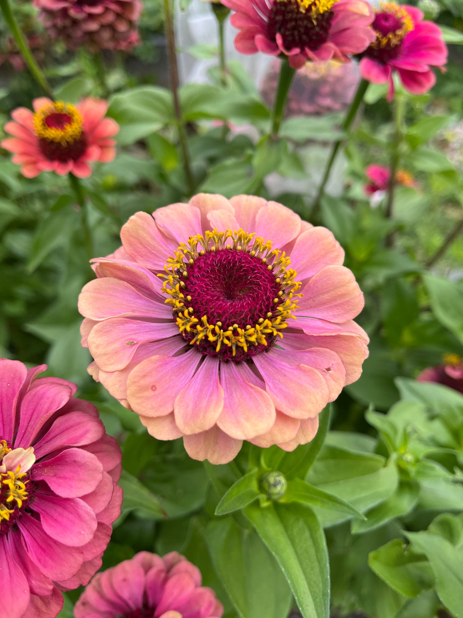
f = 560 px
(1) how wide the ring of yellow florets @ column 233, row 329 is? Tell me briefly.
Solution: Somewhere near 3.4cm.
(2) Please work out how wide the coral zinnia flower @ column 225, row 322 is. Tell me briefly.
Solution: About 7.3cm across.
